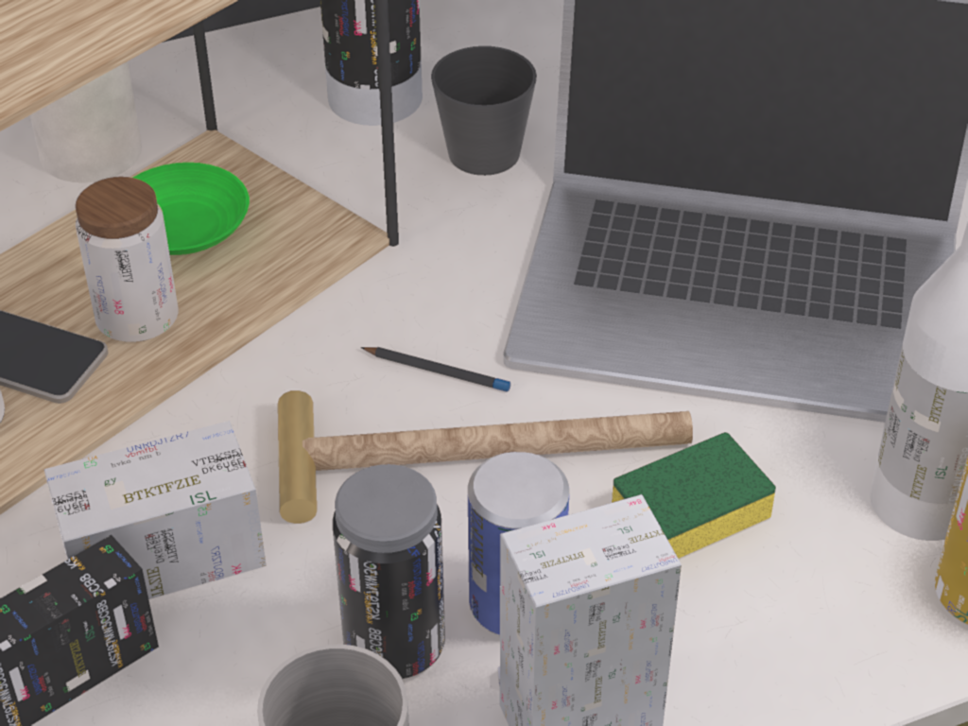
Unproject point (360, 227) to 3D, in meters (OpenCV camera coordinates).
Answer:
(-0.105, -0.115, 1.520)

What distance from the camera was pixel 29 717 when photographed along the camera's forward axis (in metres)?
1.162

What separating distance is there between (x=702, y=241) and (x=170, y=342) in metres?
0.447

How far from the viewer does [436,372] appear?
140.1 cm

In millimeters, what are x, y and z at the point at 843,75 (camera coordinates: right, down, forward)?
(291, -233, 1449)

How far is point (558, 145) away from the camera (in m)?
1.537

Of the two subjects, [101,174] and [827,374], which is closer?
[827,374]

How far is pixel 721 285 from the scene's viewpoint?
1457mm

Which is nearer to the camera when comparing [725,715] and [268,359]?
[725,715]

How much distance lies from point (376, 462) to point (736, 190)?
1.386 ft

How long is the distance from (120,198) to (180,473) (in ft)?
0.827

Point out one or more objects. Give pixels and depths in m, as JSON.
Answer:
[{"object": "hammer", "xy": [446, 444], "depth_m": 1.317}, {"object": "box", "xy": [587, 618], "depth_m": 1.043}]

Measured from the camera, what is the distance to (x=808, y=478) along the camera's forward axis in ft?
4.336

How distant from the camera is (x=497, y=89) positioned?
1.597m

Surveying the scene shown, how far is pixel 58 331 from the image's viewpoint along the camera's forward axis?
1416mm

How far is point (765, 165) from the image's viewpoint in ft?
4.947

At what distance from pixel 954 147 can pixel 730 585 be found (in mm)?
448

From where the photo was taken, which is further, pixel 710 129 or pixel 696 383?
pixel 710 129
